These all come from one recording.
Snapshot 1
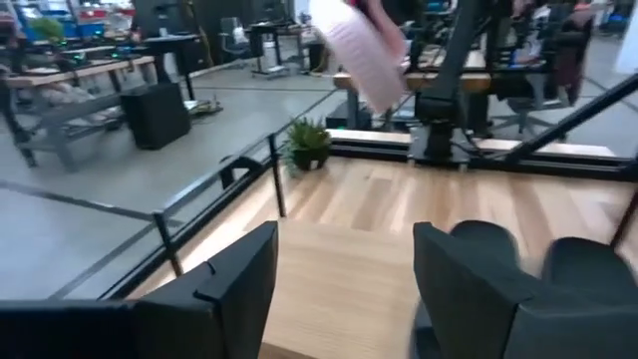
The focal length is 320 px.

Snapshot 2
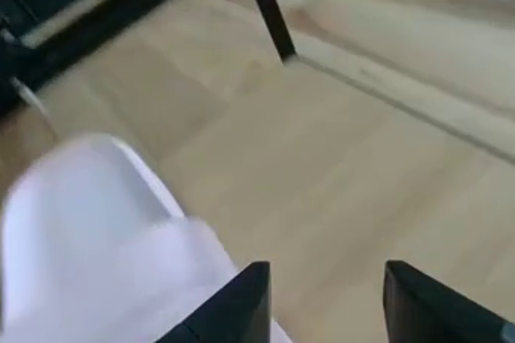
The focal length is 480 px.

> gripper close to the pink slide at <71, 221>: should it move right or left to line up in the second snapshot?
left
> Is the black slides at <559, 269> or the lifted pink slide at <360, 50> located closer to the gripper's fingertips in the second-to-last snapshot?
lifted pink slide
